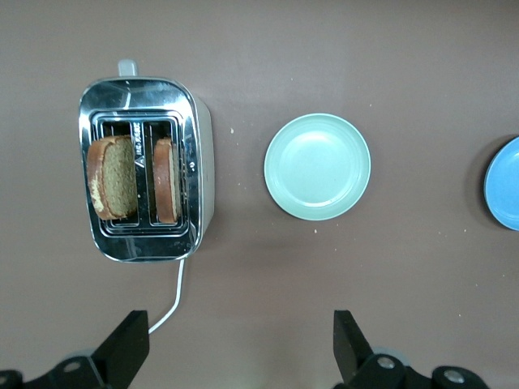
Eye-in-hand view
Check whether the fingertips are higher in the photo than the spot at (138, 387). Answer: yes
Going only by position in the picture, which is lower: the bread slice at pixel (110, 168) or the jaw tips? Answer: the jaw tips
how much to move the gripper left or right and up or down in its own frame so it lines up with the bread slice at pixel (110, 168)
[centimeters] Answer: left: 17 cm / up: 8 cm
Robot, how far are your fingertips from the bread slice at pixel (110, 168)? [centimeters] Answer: 30 cm
